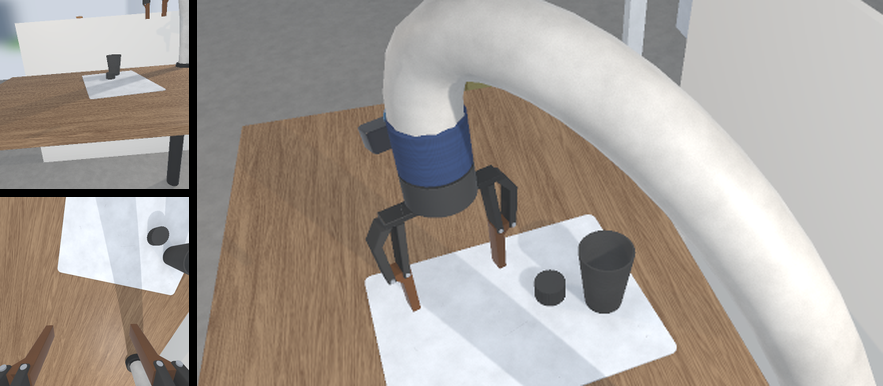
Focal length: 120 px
> Give me the depth of the cap at (x=158, y=236). [centimeters]
33.5
> Which is closer to the camera if you compare the surface at (x=168, y=268) and the cup at (x=178, y=257)?
cup at (x=178, y=257)
> Q: distance between the cap at (x=158, y=236) and the cup at (x=178, y=257), in centimeters?
8.0
> Is the surface at (x=78, y=280) or the surface at (x=90, y=210) the nearer one?
surface at (x=90, y=210)
> From this vantage point, how far off is the surface at (x=155, y=253), in centimeters?
38.0
> Would you say the surface at (x=30, y=234) sits under 20 cm away from the camera? True or false?
false
> Find the depth of the surface at (x=78, y=262). [centimeters]
38.2
